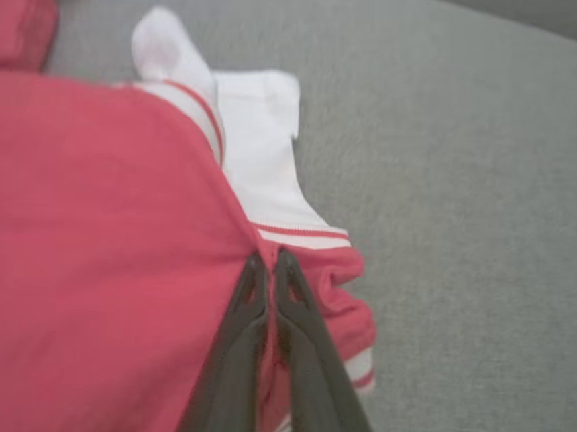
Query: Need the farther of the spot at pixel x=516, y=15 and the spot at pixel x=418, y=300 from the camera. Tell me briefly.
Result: That would be the spot at pixel x=516, y=15.
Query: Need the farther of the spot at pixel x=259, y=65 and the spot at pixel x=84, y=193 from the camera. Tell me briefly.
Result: That would be the spot at pixel x=259, y=65.
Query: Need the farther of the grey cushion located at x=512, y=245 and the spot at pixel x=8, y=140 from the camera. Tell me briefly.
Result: That would be the grey cushion located at x=512, y=245.
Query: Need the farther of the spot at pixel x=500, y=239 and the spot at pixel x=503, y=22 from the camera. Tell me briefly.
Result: That would be the spot at pixel x=503, y=22.
